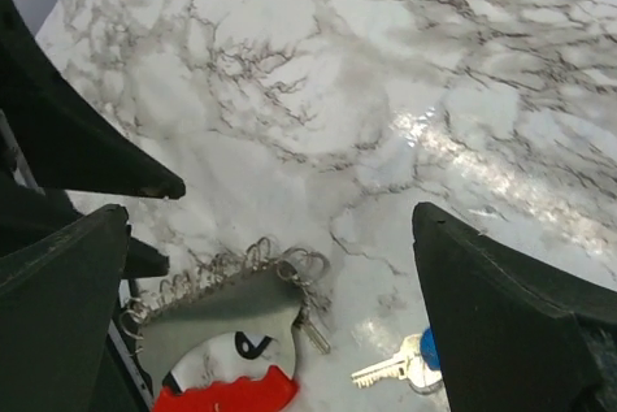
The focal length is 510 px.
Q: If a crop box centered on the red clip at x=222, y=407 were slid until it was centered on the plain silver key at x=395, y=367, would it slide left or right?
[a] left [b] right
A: [b]
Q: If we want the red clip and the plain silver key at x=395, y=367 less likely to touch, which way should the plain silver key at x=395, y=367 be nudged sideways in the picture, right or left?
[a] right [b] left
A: [a]
